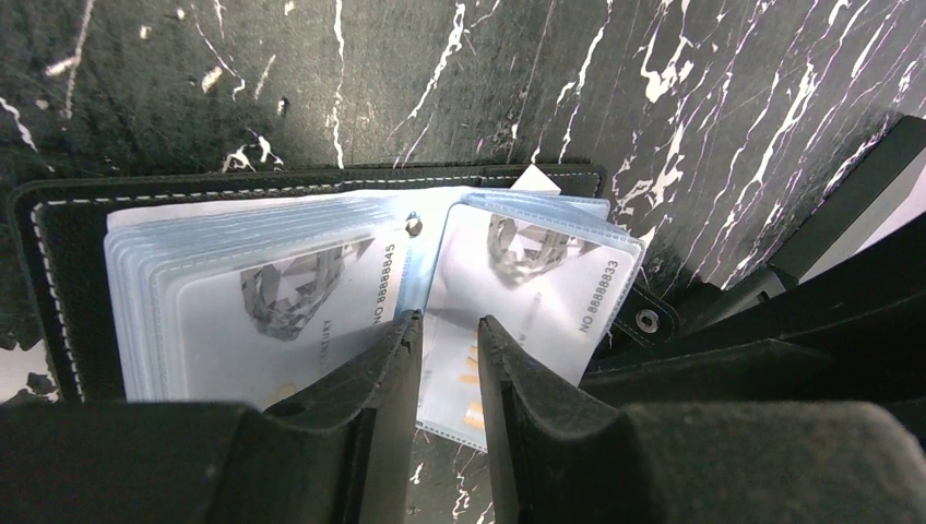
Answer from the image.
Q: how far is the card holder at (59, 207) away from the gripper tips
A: 9.9 centimeters
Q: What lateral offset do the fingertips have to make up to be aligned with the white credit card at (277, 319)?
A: 3.6 centimeters to the left
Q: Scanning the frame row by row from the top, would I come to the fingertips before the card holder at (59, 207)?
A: no
